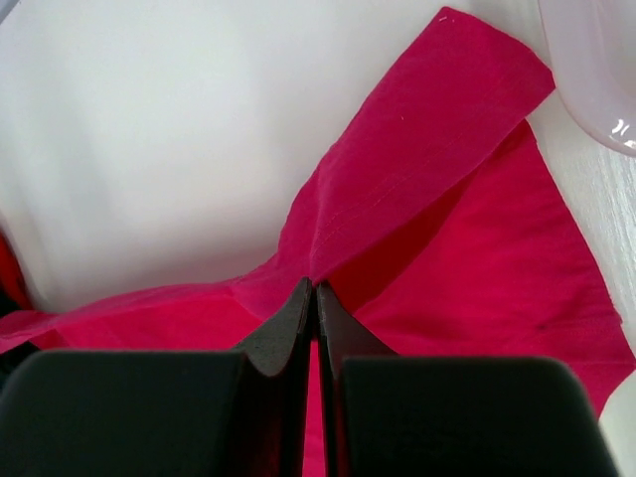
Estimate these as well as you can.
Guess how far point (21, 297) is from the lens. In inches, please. Around 21.1 in.
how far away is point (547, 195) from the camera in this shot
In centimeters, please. Approximately 22.1 cm.
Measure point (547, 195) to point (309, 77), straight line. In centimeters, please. Just about 17.1 cm.
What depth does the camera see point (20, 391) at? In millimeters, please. I'd say 32 mm.
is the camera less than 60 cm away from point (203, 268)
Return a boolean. True
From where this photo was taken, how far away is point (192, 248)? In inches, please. Maybe 14.5 in.
